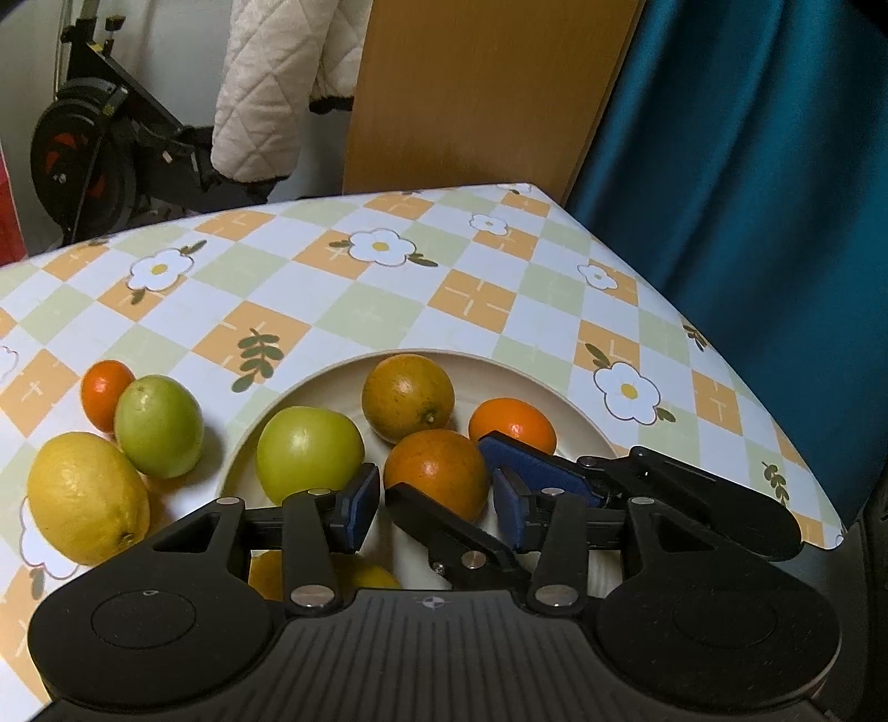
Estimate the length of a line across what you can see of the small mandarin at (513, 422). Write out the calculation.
Actual size ~ 4.0 cm
Opposite edges: (471, 415), (554, 429)
Size in pixels = sqrt((554 - 471)**2 + (429 - 415)**2) = 84 px
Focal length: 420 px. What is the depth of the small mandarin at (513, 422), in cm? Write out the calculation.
Distance from the camera = focal length * actual size / size in pixels = 420 * 4.0 / 84 = 20.0 cm
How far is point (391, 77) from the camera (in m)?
0.406
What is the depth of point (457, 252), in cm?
33.8
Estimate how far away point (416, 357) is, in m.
0.192
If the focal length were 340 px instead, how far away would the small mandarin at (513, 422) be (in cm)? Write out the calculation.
Distance from the camera = focal length * actual size / size in pixels = 340 * 4.0 / 84 = 16.2 cm
